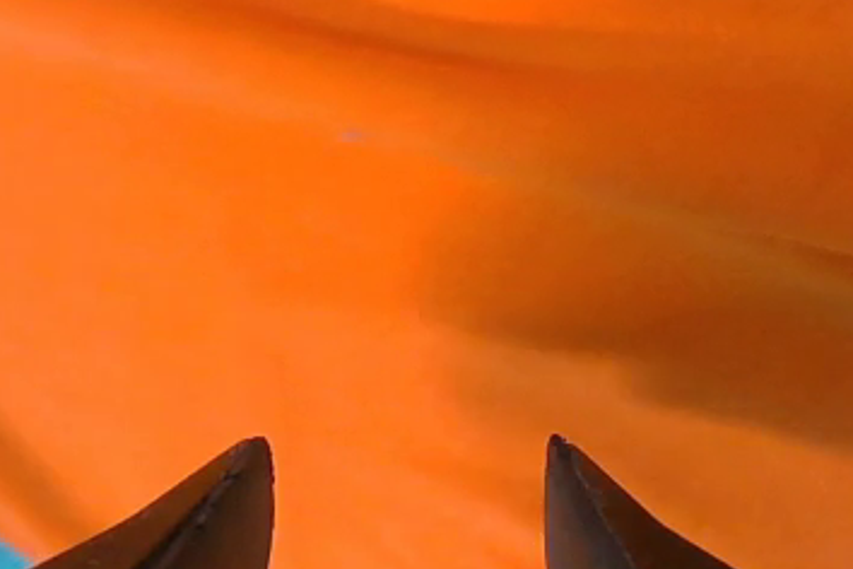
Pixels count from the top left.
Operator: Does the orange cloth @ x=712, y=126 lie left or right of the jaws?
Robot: Right.
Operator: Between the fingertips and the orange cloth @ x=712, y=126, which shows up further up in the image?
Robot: The orange cloth @ x=712, y=126.
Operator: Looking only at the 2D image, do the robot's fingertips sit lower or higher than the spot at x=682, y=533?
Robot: Higher.
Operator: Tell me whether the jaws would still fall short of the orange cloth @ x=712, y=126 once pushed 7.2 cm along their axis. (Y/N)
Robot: N.
